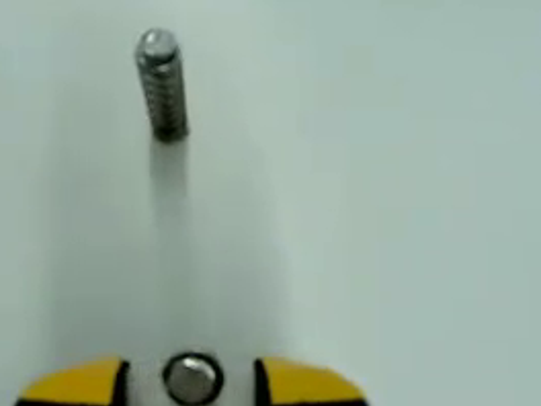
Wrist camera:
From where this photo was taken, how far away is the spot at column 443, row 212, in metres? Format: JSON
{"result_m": 0.183}
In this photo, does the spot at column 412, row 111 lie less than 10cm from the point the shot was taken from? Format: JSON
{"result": false}
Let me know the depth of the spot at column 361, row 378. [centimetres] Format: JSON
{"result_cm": 15.5}
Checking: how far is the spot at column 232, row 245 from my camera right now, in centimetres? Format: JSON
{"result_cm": 16.6}
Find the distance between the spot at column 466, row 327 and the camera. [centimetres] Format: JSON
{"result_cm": 16.7}
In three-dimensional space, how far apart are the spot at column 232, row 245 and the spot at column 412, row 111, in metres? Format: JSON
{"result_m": 0.109}
